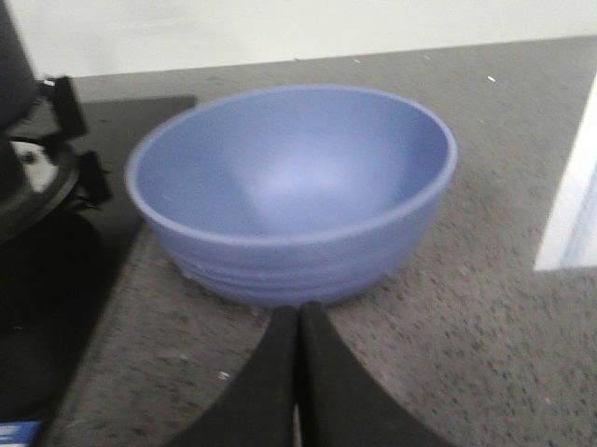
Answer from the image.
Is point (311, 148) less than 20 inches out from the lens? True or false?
true

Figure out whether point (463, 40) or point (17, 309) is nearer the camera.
point (17, 309)

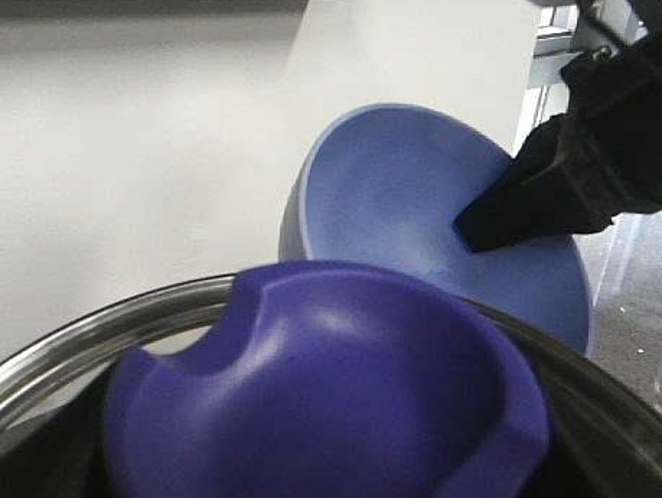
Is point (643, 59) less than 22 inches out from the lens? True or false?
true

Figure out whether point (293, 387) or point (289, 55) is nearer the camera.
point (293, 387)

